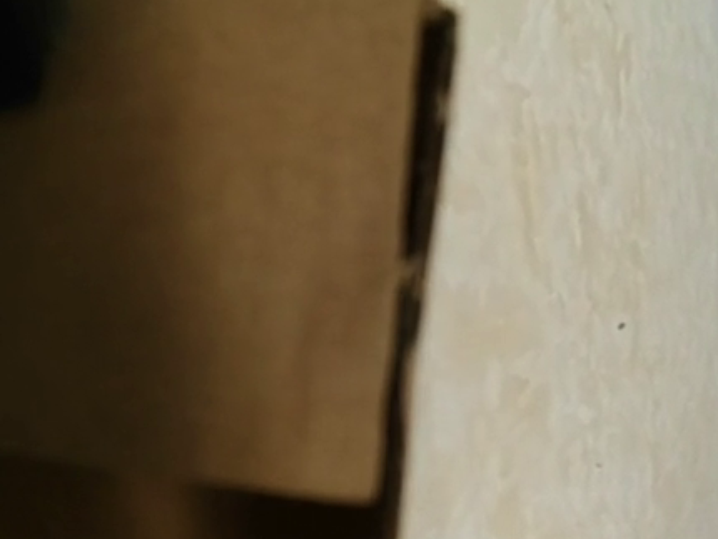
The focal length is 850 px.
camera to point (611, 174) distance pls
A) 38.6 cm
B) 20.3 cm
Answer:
A
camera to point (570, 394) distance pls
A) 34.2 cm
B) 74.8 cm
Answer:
A
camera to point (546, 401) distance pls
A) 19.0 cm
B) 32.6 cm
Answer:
B
